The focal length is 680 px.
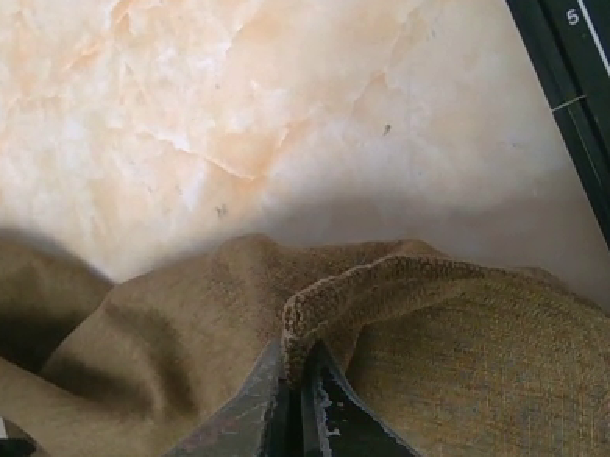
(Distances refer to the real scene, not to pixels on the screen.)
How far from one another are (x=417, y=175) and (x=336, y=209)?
3.6 centimetres

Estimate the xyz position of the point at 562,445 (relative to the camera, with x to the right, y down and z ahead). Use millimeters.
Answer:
(78, 66, 200)

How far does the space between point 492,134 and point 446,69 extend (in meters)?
0.03

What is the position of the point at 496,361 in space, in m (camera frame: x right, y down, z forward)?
(0.059, 0.041, 0.204)

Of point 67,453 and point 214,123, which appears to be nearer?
point 214,123

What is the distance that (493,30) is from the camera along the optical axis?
19.8cm

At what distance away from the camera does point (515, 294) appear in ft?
0.64

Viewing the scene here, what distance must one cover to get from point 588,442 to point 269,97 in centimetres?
16.0

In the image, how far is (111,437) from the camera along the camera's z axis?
11.79 inches

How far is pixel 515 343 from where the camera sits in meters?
0.20

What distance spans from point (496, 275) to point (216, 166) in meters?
0.13

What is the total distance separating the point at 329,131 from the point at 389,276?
0.09 m

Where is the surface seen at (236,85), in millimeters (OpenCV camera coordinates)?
(-26, -55, 264)

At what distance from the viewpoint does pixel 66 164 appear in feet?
1.13

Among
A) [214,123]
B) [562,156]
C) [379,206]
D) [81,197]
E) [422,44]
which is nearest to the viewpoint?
[562,156]

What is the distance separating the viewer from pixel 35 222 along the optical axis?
0.38 metres

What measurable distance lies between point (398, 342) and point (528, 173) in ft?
0.21

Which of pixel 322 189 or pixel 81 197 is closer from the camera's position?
pixel 322 189

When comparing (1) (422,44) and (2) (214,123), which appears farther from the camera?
(2) (214,123)

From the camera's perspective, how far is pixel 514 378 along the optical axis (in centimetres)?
20.3

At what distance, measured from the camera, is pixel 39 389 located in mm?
326

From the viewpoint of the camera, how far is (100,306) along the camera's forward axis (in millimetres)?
319

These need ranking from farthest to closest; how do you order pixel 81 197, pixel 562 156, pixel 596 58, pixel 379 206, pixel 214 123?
pixel 81 197, pixel 214 123, pixel 379 206, pixel 562 156, pixel 596 58
